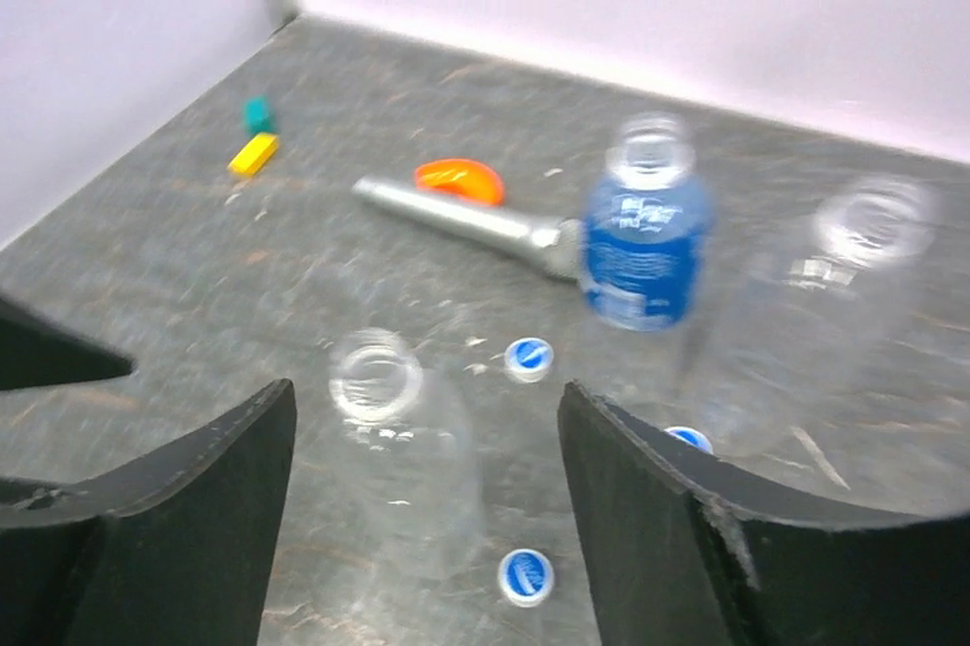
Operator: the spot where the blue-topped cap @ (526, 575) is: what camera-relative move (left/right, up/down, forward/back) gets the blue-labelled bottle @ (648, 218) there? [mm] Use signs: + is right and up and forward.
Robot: (-46, -194, +65)
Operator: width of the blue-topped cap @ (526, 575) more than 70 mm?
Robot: No.
